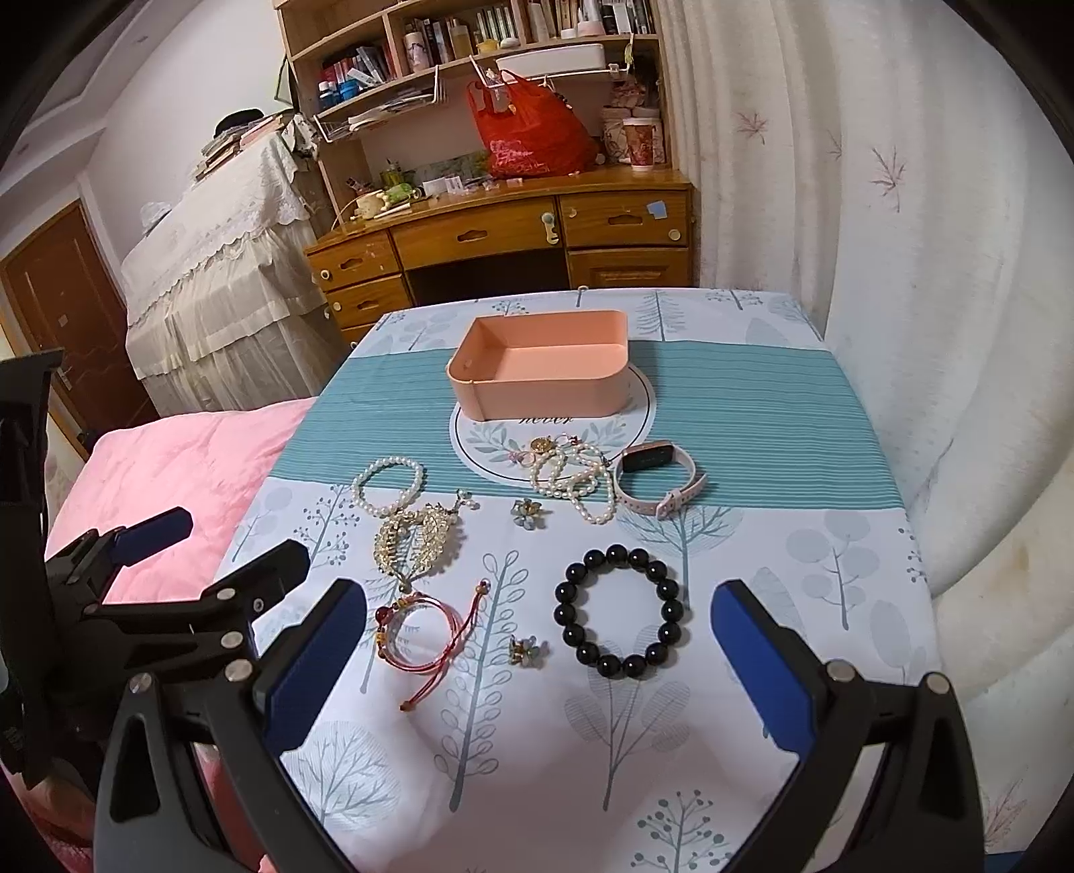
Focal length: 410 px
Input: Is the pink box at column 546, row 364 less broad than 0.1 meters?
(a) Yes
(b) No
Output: b
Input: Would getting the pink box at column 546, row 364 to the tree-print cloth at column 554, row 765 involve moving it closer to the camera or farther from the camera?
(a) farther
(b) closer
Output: b
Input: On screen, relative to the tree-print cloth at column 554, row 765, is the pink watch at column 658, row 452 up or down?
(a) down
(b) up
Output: b
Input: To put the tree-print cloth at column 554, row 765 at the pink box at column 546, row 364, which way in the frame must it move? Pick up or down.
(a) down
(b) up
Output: b
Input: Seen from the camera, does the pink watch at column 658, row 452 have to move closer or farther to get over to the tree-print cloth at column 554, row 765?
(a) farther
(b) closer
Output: b
